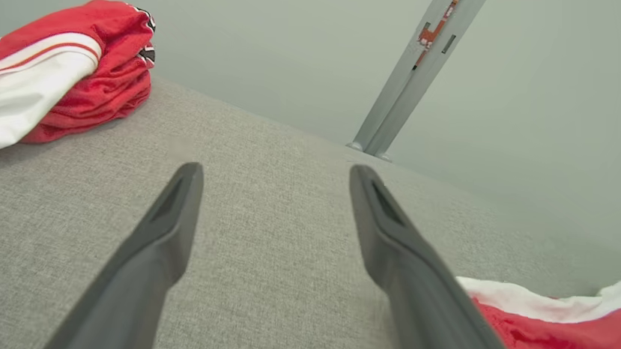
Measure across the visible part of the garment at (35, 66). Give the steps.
True span ≈ 9.0 cm
Edges: (23, 26), (58, 137)
Apparent span = √((58 - 23)² + (137 - 26)²) = 116 px
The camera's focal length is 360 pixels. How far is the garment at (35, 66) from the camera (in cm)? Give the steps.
Depth = focal length · true span / apparent span = 360 · 9.0 / 116 = 27.9 cm
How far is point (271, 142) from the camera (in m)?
0.378
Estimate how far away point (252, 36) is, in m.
0.675
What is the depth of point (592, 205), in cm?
77.2
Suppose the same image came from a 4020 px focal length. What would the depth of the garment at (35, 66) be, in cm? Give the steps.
Depth = focal length · true span / apparent span = 4020 · 9.0 / 116 = 311.9 cm
